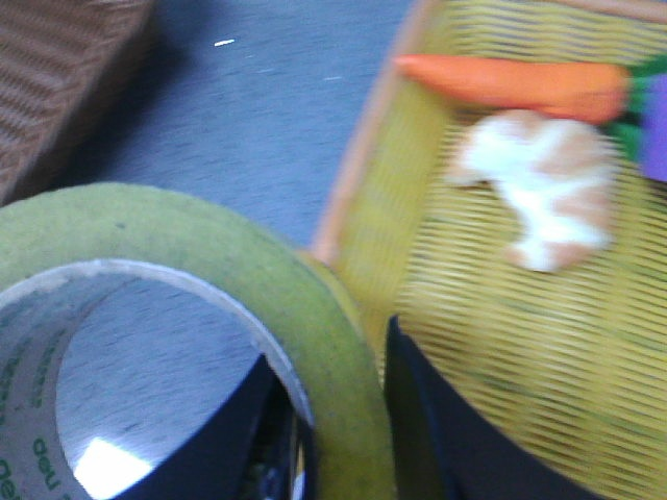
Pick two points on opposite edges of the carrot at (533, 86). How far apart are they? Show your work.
True span ≈ 13.7 cm
Edge pixels: (404, 74), (626, 96)
Span in the image = sqrt((626 - 404)^2 + (96 - 74)^2) = 223 px
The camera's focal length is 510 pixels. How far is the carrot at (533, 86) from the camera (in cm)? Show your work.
Depth = focal length * true span / span in the image = 510 * 13.7 / 223 = 31.3 cm
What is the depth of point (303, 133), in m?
0.38
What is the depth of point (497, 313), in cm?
30.8
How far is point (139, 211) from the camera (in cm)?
9.1
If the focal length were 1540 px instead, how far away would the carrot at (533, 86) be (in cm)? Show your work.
Depth = focal length * true span / span in the image = 1540 * 13.7 / 223 = 94.6 cm
